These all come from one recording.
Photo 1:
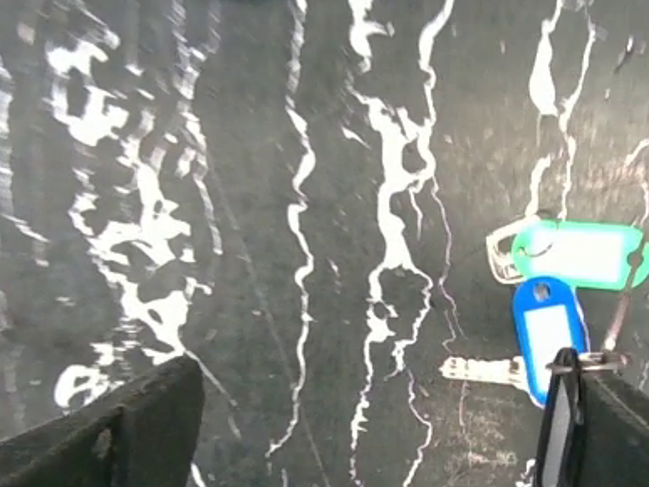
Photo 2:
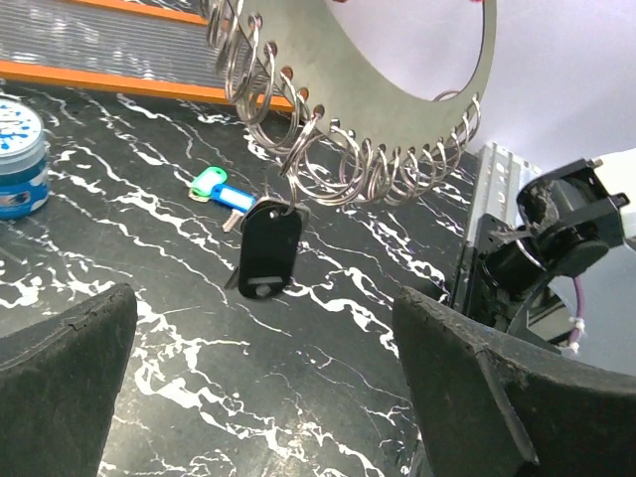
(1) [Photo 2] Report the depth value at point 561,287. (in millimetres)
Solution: 564 mm.
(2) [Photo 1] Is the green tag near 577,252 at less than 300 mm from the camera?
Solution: Yep.
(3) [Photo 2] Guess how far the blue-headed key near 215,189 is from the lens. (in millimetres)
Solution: 422 mm.
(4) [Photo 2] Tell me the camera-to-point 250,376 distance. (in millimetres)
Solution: 328 mm.
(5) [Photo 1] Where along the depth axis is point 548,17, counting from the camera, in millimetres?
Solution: 254 mm.
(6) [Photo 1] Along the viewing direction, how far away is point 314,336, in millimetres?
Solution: 283 mm.
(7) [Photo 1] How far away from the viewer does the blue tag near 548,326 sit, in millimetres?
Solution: 248 mm.
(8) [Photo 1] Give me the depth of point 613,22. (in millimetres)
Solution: 246 mm.
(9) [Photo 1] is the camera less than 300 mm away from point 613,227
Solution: Yep.
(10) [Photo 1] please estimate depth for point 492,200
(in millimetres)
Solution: 260 mm.
